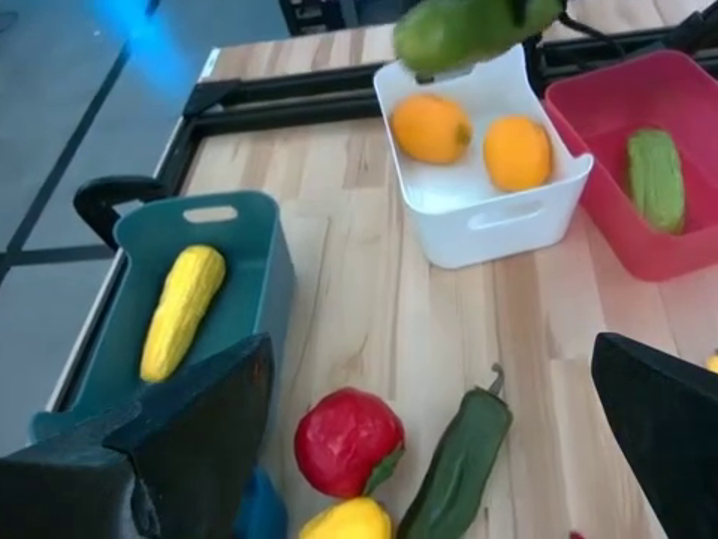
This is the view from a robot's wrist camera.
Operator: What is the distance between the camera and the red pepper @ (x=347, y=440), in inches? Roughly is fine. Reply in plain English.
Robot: Relative to the camera, the red pepper @ (x=347, y=440) sits at a depth of 11 inches.
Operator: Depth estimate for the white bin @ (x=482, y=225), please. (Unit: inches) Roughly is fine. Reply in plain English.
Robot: From the lens, the white bin @ (x=482, y=225) is about 14 inches away.
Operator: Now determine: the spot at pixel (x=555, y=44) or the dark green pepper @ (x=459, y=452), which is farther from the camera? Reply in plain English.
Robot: Between the spot at pixel (x=555, y=44) and the dark green pepper @ (x=459, y=452), the one lying at greater depth is the spot at pixel (x=555, y=44).
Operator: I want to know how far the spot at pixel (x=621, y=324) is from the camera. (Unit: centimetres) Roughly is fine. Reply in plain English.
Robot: The estimated depth of the spot at pixel (x=621, y=324) from the camera is 34 centimetres.
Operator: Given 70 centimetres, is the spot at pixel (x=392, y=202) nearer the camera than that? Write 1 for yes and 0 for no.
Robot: 1
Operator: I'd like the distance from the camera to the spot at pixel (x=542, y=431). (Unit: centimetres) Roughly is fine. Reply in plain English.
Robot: Along the camera's viewing axis, the spot at pixel (x=542, y=431) is 31 centimetres out.
